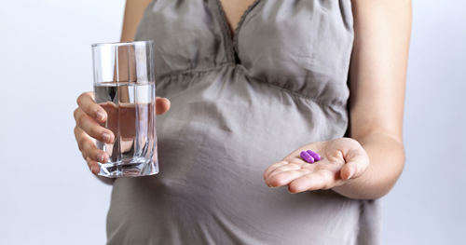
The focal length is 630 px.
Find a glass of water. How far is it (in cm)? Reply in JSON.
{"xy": [127, 106], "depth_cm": 67.5}
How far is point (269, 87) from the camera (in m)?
0.818
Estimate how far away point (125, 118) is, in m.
0.678
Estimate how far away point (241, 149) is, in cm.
75.7
